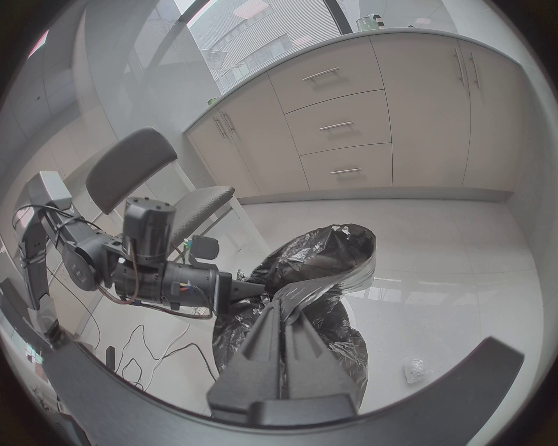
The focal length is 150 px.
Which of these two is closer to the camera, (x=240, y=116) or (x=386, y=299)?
(x=386, y=299)

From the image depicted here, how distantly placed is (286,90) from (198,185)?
0.921 m

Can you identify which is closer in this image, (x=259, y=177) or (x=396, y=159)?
(x=396, y=159)

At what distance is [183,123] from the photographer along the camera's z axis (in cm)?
89.3

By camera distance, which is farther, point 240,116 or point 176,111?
point 176,111

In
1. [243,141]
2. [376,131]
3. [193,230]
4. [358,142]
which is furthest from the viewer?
[243,141]

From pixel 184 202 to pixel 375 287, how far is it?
29.17 inches

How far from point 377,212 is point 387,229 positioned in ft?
0.435

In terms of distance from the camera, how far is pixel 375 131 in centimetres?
50.3

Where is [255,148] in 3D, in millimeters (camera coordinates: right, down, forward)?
(-136, -438, 819)

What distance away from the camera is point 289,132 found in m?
0.676

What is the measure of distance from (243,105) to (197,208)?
25.65 inches

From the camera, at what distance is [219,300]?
152mm

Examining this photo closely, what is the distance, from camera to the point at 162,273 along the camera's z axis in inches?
5.47

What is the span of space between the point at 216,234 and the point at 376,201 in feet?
2.700

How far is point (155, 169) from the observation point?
0.491 m

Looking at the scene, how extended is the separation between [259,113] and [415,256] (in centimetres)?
95.1

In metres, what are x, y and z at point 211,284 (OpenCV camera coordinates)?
(-0.079, 0.071, 0.159)

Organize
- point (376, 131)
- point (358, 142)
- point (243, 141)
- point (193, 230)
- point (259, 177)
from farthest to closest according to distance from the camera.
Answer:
point (259, 177)
point (243, 141)
point (358, 142)
point (376, 131)
point (193, 230)

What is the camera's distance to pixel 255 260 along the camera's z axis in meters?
0.785

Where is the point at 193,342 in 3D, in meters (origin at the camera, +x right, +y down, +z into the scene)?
(-0.387, 0.536, 0.506)

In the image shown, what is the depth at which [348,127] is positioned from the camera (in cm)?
54.6

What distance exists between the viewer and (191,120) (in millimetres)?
940
